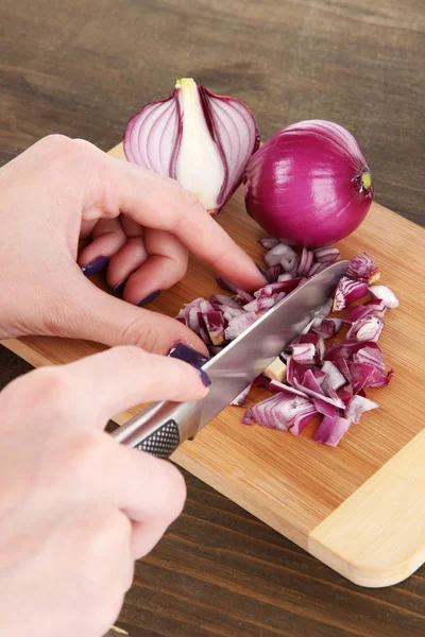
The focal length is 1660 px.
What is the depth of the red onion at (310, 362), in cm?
76.6
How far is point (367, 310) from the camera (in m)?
0.784
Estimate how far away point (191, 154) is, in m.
0.821
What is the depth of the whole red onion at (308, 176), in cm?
78.7
